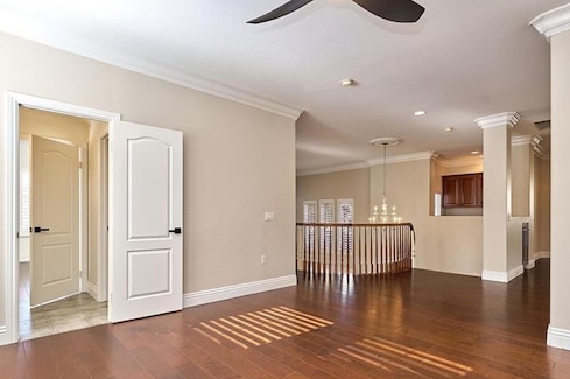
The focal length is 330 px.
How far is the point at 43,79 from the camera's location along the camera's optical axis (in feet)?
10.1

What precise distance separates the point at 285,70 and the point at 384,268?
15.1 feet

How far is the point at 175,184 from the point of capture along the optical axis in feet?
12.4

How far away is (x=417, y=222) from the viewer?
8321mm

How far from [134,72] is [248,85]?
138 cm

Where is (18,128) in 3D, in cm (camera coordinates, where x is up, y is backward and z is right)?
(55, -297, -244)

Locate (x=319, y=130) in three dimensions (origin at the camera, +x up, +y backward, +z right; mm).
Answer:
(1171, -6623, 694)

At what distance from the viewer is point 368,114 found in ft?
18.5

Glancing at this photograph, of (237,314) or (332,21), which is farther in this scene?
(237,314)

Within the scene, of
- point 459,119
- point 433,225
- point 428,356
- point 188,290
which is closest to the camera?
point 428,356

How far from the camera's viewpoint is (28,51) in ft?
9.91

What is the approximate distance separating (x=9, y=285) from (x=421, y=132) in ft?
22.2

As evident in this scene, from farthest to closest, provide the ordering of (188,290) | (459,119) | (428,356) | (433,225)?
(433,225)
(459,119)
(188,290)
(428,356)

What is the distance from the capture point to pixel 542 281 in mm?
5601

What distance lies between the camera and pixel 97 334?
9.81 feet

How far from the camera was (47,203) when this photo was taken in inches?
165

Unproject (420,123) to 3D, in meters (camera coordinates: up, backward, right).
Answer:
(1.19, -6.06, 2.45)

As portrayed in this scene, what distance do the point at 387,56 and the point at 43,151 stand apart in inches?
171

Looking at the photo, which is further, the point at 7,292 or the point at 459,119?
the point at 459,119

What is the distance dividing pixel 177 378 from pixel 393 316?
245 centimetres

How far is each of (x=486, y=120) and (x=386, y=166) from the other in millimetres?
3819

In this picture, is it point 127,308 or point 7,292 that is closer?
point 7,292

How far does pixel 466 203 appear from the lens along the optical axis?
371 inches
